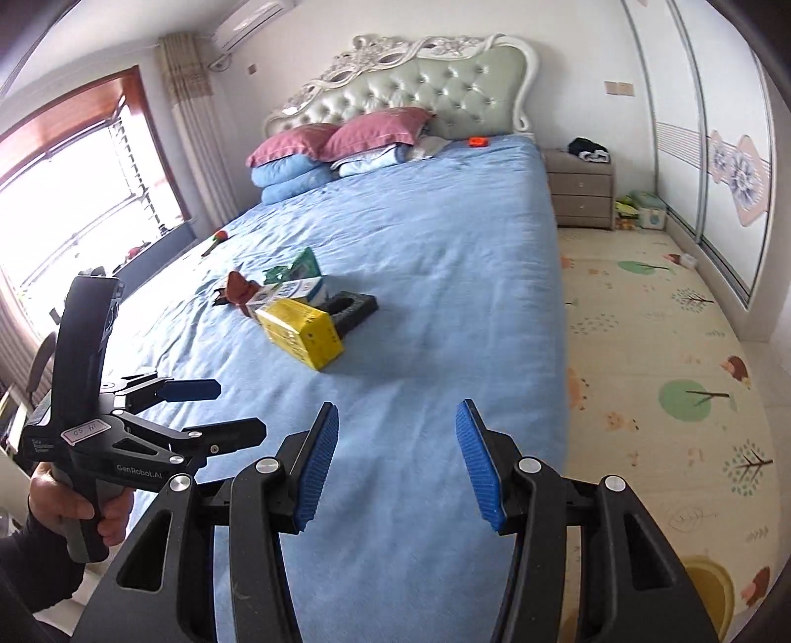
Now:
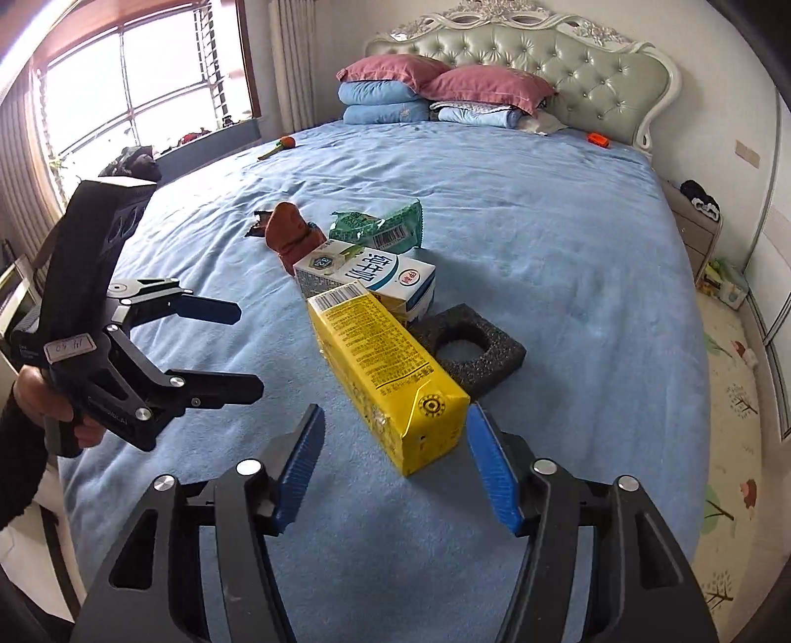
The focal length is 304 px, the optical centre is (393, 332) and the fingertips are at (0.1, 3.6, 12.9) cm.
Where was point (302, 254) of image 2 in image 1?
[250, 297]
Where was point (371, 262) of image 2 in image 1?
[287, 287]
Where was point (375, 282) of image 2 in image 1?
[290, 295]
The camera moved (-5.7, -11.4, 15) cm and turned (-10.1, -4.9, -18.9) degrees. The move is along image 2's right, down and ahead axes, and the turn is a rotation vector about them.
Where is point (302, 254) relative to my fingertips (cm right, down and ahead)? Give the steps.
Match in image 1: (250, 297)
Lens distortion: too large to triangulate
Estimated depth ≈ 27.2 cm
Right of the camera ≈ -8.6 cm
Down from the camera ≈ -7.4 cm
Offset = (right, down, depth) - fingertips = (-8.6, -7.4, 27.2) - (0.1, 3.6, 12.9) = (-8.7, -11.0, 14.3) cm
Between the fingers? no
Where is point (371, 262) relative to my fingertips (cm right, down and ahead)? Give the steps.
Match in image 1: (287, 287)
Lens distortion: too large to triangulate
Estimated depth ≈ 24.3 cm
Right of the camera ≈ -1.9 cm
Down from the camera ≈ -5.7 cm
Offset = (right, down, depth) - fingertips = (-1.9, -5.7, 24.3) - (0.1, 3.6, 12.9) = (-2.0, -9.3, 11.4) cm
Between the fingers? no
